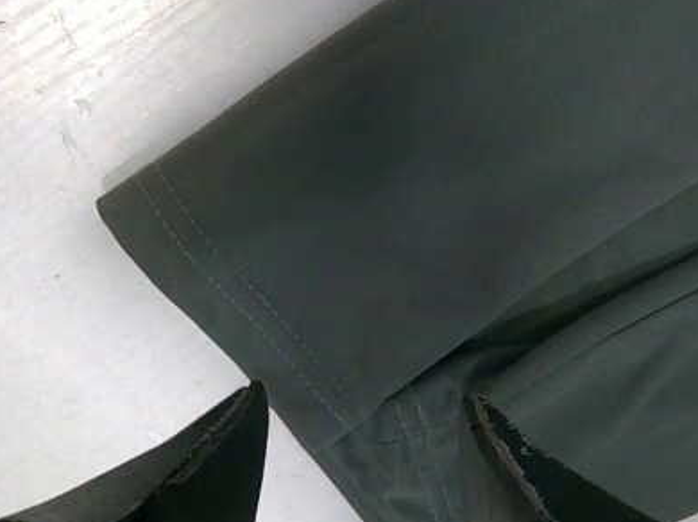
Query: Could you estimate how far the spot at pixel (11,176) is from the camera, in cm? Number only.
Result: 19.6
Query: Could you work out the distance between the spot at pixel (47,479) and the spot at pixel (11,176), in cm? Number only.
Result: 10.3
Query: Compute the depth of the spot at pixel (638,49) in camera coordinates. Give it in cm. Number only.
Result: 19.7
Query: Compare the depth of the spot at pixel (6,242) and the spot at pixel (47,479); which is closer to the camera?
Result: spot at pixel (6,242)
